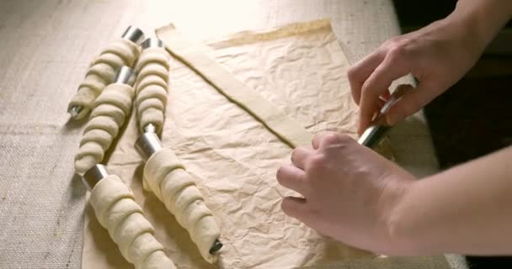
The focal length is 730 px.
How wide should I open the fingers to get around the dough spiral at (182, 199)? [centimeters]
Just about 3.1 cm.
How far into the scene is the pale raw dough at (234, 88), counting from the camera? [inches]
That's 29.2 in.
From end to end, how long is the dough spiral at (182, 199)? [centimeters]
Probably 10.4 cm.
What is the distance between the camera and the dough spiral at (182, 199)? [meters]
I'd say 0.610 m.
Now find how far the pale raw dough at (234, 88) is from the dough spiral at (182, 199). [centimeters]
17.2 cm or so.
